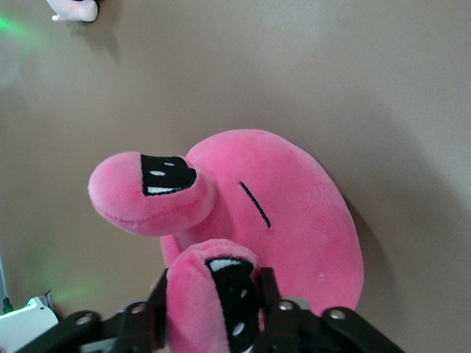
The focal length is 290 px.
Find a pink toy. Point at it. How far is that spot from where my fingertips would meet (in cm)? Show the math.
Where the fingertips would meet: at (218, 281), depth ≈ 16.4 cm
Pink toy: at (246, 187), depth ≈ 17.2 cm
Forward = object depth − fingertip depth = 17.2 − 16.4 = 0.8 cm
Right of the fingertips ≈ 1.6 cm
Down from the fingertips ≈ -5.4 cm
Straight-line distance = √(forward² + right² + down²) = √(0.8² + 1.6² + (-5.4)²) = 5.7 cm
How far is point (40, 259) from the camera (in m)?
0.588
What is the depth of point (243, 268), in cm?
12.9
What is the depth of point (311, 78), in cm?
29.2
